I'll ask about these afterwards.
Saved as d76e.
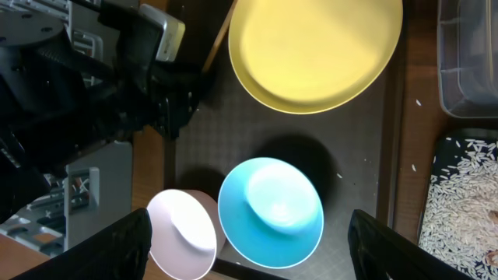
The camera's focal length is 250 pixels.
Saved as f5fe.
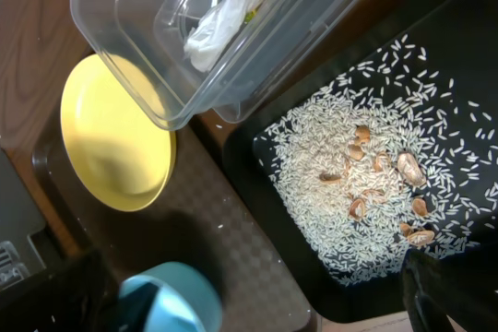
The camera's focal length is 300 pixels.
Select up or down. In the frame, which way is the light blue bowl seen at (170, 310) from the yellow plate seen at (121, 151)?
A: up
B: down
B: down
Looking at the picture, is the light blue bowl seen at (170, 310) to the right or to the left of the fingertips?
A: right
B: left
B: left
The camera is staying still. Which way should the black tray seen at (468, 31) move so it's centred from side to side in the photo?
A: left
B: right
A: left
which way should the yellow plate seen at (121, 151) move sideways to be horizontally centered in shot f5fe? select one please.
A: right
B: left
A: right
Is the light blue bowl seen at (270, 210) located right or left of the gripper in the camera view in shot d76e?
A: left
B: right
B: right
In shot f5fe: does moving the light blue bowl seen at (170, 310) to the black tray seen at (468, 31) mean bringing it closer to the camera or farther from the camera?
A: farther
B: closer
B: closer
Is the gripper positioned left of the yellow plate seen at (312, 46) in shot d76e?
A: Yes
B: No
A: Yes
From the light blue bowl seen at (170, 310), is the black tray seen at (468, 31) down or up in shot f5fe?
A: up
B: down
A: up
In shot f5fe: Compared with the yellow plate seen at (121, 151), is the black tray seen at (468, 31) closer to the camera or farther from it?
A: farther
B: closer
B: closer
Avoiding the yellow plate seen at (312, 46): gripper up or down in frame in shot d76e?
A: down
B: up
A: down
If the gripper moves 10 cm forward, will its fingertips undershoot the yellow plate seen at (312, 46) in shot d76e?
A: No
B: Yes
B: Yes
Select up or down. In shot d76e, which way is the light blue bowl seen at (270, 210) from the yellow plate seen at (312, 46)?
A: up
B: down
B: down
